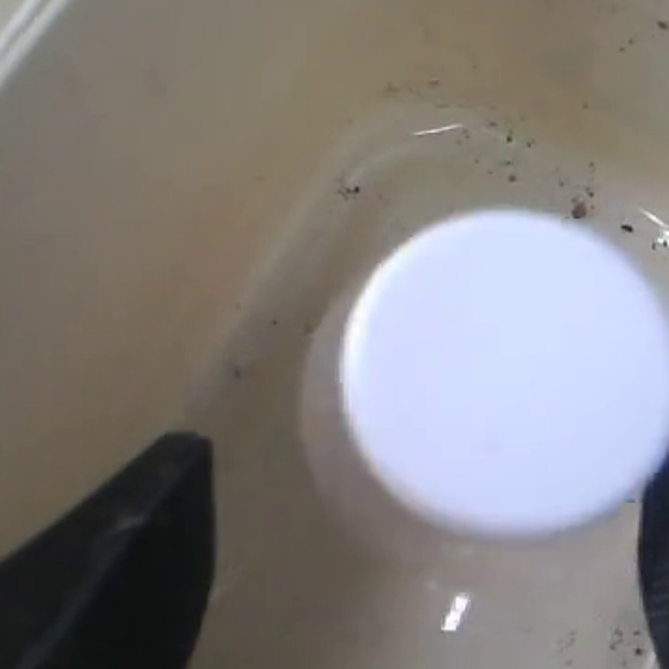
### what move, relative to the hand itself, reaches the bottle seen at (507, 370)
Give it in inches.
0.3 inches to the right, 0.9 inches up, 0.4 inches back

